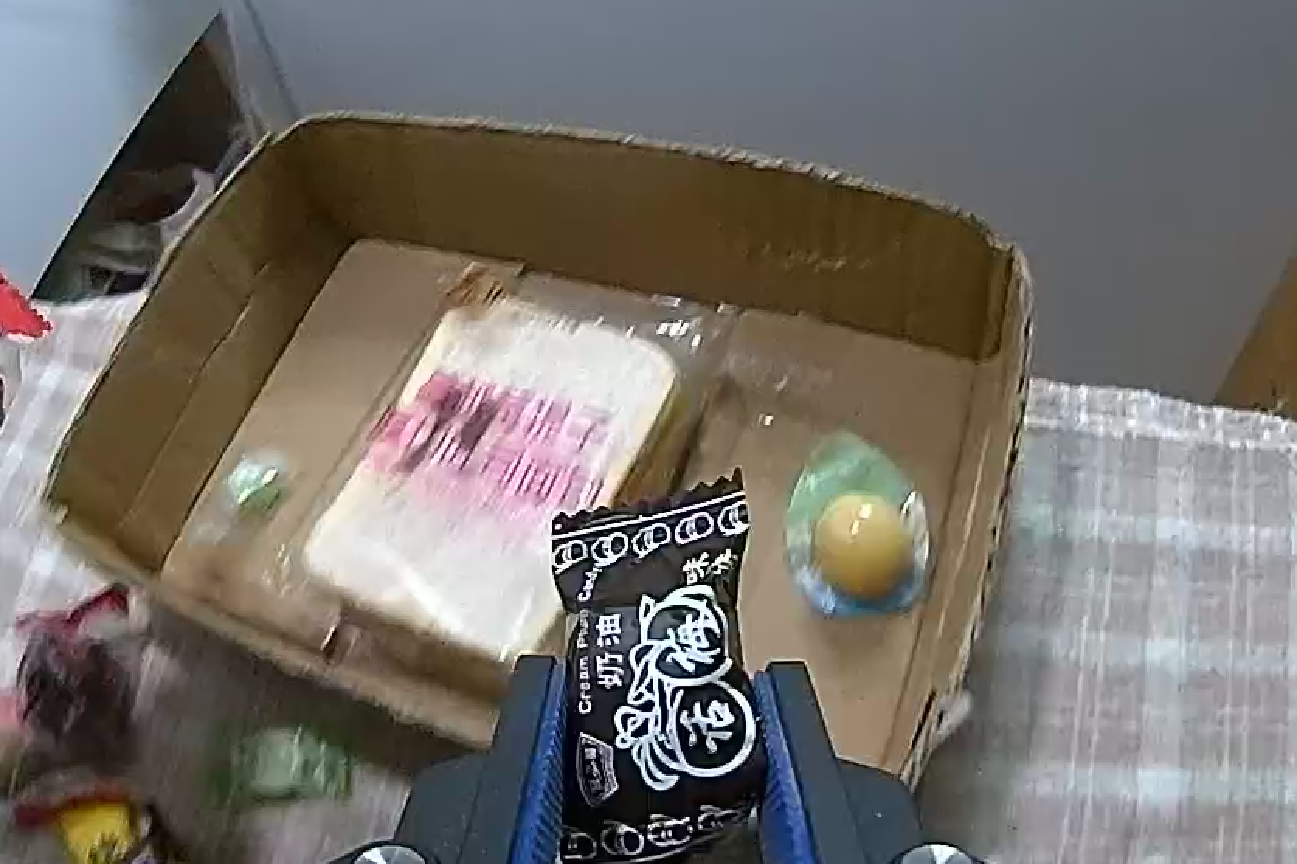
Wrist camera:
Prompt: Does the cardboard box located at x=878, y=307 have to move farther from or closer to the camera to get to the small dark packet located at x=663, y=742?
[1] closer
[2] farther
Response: 1

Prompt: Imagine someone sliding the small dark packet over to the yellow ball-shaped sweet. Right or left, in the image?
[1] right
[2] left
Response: 1

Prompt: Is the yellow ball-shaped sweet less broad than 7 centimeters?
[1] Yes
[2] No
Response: 1

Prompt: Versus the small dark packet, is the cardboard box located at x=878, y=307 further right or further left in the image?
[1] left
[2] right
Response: 2

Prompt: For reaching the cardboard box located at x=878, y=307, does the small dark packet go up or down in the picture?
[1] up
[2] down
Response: 1

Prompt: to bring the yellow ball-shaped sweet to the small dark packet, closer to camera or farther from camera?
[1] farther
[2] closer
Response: 2

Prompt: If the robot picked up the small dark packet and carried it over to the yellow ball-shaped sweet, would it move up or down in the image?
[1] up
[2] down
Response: 1

